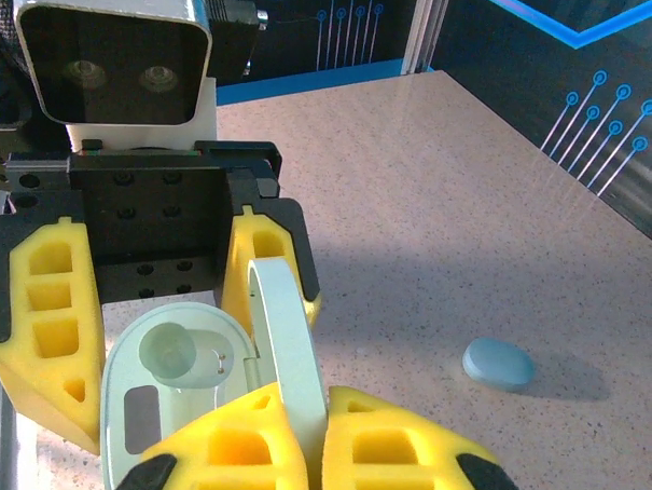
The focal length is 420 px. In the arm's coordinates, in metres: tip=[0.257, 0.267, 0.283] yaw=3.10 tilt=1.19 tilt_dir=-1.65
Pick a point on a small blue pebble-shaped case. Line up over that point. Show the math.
Small blue pebble-shaped case: at (498, 364)
Going straight down, the gripper lands at: (314, 408)
Offset right in the picture ≈ 0.186 m
Offset up in the picture ≈ 0.140 m
Picture right, in the arm's axes = (cos(yaw), sin(yaw)) = (cos(3.10), sin(3.10)) = (-0.999, 0.042)
Picture up, in the arm's axes = (-sin(yaw), cos(yaw)) = (-0.042, -0.999)
Move = offset right · picture right + offset up · picture up = 0.186 · (-0.999, 0.042) + 0.140 · (-0.042, -0.999) = (-0.192, -0.132) m
New position = tip + move = (0.257, 0.267) + (-0.192, -0.132) = (0.065, 0.135) m
Length of the move = √((-0.192)² + (-0.132)²) = 0.233 m
Lined up before moving (within 0.02 m)? 0.233 ≥ 0.02, so no
